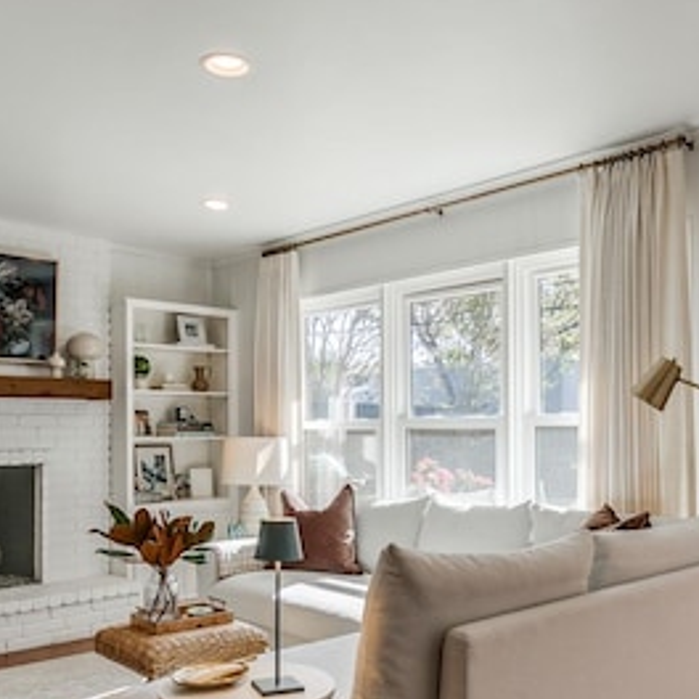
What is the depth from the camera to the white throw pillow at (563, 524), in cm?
379.9
